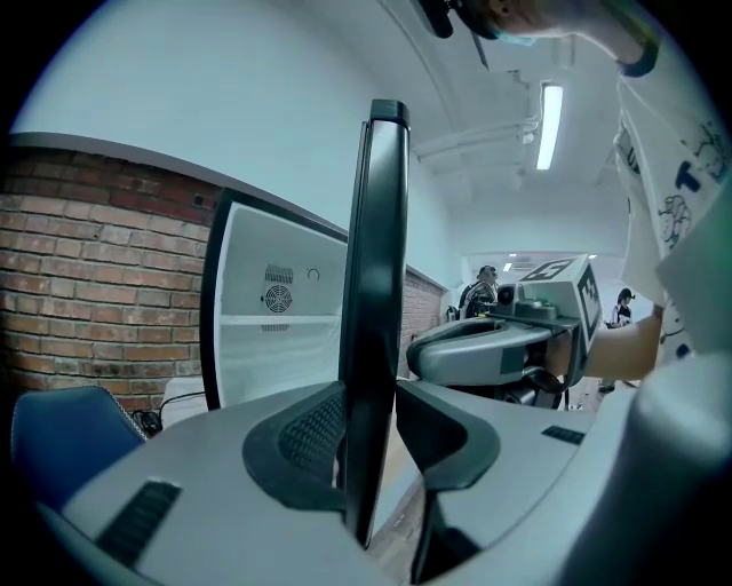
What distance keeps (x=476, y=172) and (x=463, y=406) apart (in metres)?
3.09

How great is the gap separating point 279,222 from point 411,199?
61.93 inches

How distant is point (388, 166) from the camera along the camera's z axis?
0.340 ft

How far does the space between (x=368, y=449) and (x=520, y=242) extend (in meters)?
3.53

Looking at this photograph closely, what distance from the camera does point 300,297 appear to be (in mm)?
549

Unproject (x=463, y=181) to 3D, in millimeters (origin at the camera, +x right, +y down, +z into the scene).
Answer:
(1521, -1802, 2248)

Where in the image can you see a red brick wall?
(92,264)

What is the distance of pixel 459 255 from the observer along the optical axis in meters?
2.92

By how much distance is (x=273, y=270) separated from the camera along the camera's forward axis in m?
0.48

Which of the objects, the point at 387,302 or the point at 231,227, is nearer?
the point at 387,302

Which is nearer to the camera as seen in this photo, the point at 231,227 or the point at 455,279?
the point at 231,227

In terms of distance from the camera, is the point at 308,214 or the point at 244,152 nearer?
the point at 244,152

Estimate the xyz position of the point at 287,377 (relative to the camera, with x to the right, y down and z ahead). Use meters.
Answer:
(-0.270, 0.278, 0.519)

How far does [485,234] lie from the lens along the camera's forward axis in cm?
258.9

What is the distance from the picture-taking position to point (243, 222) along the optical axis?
0.25 metres

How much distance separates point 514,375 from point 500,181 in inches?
129.88

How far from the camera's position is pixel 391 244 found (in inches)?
4.08

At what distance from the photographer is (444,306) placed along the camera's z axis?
292.3 centimetres
